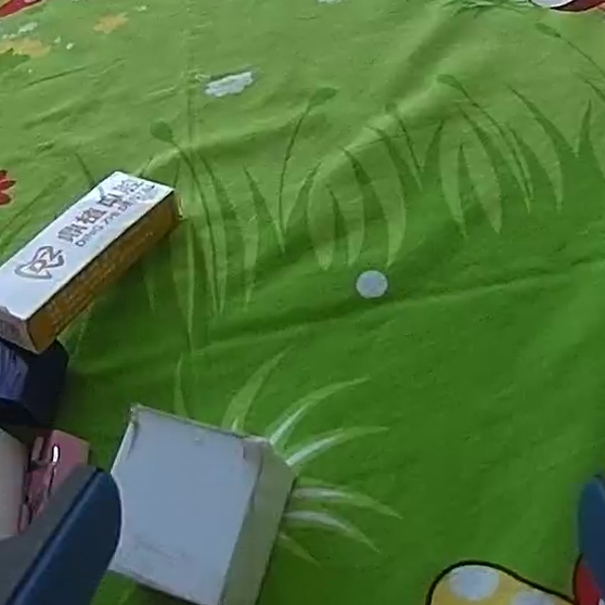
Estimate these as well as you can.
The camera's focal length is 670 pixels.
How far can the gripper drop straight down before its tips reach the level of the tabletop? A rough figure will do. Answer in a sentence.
The tips are 61 mm up.
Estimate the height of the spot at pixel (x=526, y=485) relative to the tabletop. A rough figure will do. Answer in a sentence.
Its height is 0 mm.
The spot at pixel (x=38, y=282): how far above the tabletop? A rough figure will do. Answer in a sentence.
Its height is 36 mm.
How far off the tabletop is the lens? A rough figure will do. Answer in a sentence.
It's 190 mm up.
